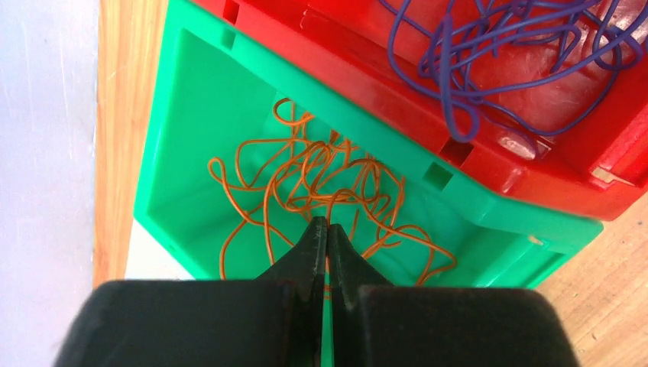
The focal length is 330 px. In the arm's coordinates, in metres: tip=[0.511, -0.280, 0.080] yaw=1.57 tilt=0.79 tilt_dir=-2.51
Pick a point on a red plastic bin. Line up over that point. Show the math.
Red plastic bin: at (584, 179)
Spot straight below the gripper: (369, 203)
Gap right in the image ≈ 0.089 m
Gap up in the image ≈ 0.033 m
Image right, in the arm's axes = (cos(yaw), sin(yaw)) = (cos(1.57), sin(1.57)) = (0.001, 1.000)
Image up, in the arm's axes = (-sin(yaw), cos(yaw)) = (-1.000, 0.001)
Move = gap right × image right + gap up × image up = 0.089 × (0.001, 1.000) + 0.033 × (-1.000, 0.001) = (-0.033, 0.089) m
Goal = tip + move = (0.511, -0.280) + (-0.033, 0.089) = (0.478, -0.191) m
Distance to move = √((-0.033)² + 0.089²) = 0.095 m
Lined up before moving (within 0.02 m)? 0.095 ≥ 0.02, so no
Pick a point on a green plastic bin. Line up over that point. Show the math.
Green plastic bin: at (208, 60)
Spot straight below the gripper: (369, 203)
Gap right in the image ≈ -0.052 m
Gap up in the image ≈ 0.072 m
Image right, in the arm's axes = (cos(yaw), sin(yaw)) = (cos(1.57), sin(1.57)) = (0.001, 1.000)
Image up, in the arm's axes = (-sin(yaw), cos(yaw)) = (-1.000, 0.001)
Move = gap right × image right + gap up × image up = -0.052 × (0.001, 1.000) + 0.072 × (-1.000, 0.001) = (-0.072, -0.052) m
Goal = tip + move = (0.511, -0.280) + (-0.072, -0.052) = (0.439, -0.332) m
Distance to move = √((-0.072)² + (-0.052)²) = 0.089 m
Lined up before moving (within 0.02 m)? 0.089 ≥ 0.02, so no
